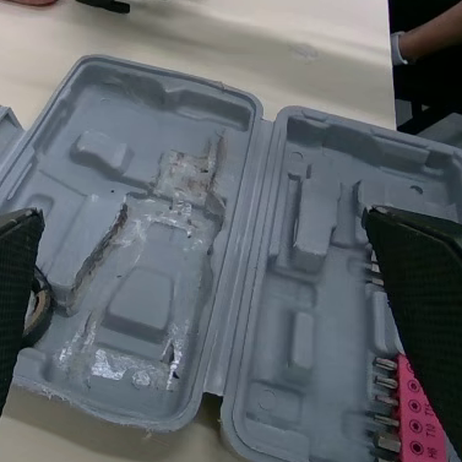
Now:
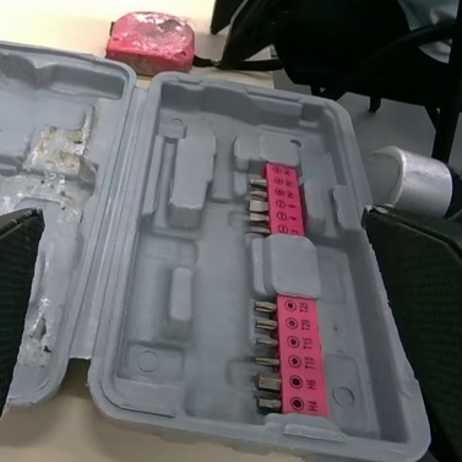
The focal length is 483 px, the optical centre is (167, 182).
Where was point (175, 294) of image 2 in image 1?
[298, 339]
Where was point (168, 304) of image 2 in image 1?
[290, 348]
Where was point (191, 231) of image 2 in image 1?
[312, 274]
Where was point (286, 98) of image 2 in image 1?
[412, 143]
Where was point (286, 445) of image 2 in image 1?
out of view
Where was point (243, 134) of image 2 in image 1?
[367, 178]
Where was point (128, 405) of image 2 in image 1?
[257, 447]
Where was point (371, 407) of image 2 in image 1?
out of view
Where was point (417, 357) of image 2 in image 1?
on the gripper
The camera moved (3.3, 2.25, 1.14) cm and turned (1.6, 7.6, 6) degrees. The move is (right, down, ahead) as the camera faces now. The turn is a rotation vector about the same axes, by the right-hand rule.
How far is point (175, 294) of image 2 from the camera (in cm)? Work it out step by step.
Same point in image 1: (298, 339)
Lens distortion: small
Without the rotation = (298, 339) rotated by (-1.6, -7.6, -6) degrees = (248, 338)
Disparity in x = 248 − 175 = 73 px
Pixels from centre = 248 − 167 = 81 px
Depth = (focal length × move right − pixels from centre × move ahead) ÷ disparity = (483 × 3.3 − 81 × 1.14) ÷ 73 = (1593.9 − 92.34) ÷ 73 = 1501.56 ÷ 73 = 20.6 cm
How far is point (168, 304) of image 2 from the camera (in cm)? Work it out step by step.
Same point in image 1: (290, 348)
Lens distortion: small
Without the rotation = (290, 348) rotated by (-1.6, -7.6, -6) degrees = (241, 348)
Disparity in x = 241 − 168 = 73 px
Pixels from centre = 241 − 167 = 74 px
Depth = (focal length × move right − pixels from centre × move ahead) ÷ disparity = (483 × 3.3 − 74 × 1.14) ÷ 73 = (1593.9 − 84.36) ÷ 73 = 1509.54 ÷ 73 = 20.7 cm
